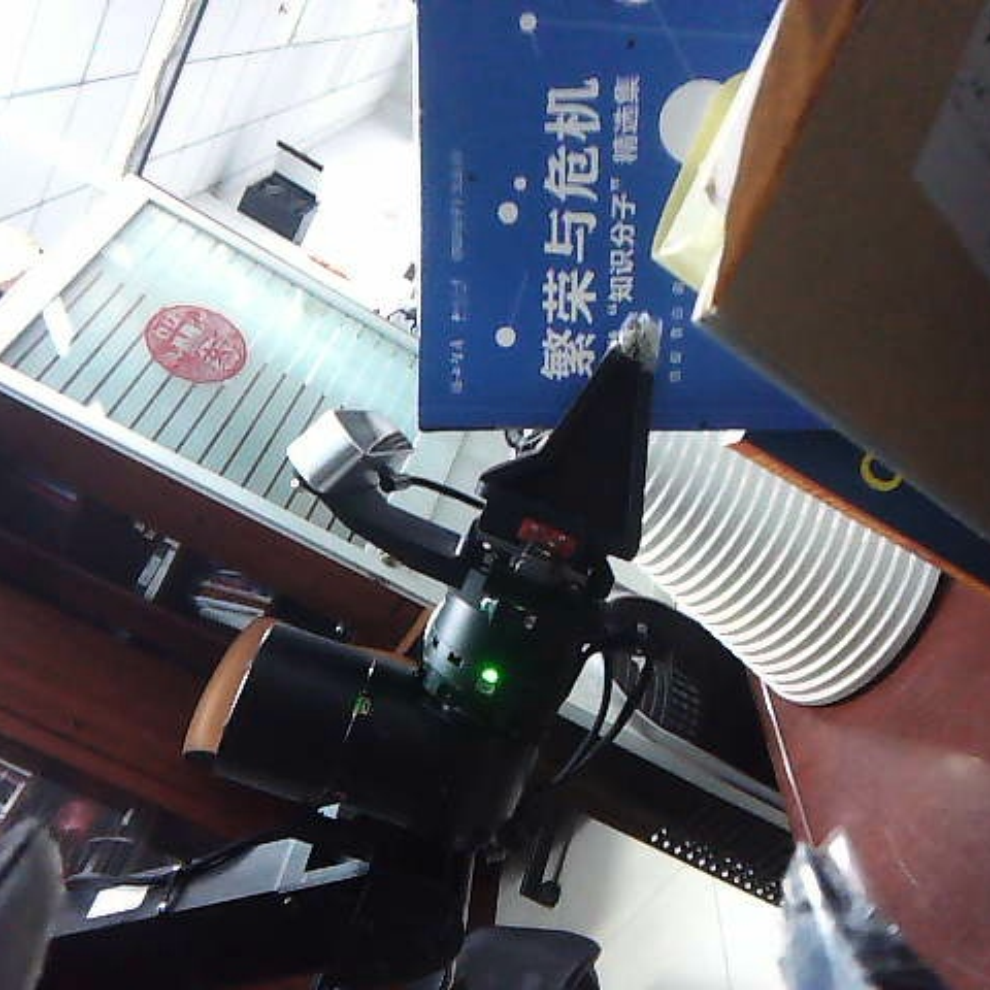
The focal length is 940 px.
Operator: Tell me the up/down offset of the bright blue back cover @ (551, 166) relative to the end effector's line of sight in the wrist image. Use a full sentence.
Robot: Looking through the wrist camera, the vertical separation between the gripper's forward line and the bright blue back cover @ (551, 166) is 54 mm up.
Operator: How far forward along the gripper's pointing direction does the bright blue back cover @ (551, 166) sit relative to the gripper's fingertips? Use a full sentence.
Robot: Along where the gripper points, the separation between its tips and the bright blue back cover @ (551, 166) is 266 mm.
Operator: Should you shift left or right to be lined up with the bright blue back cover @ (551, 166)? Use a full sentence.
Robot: The bright blue back cover @ (551, 166) is positioned to the gripper's right.
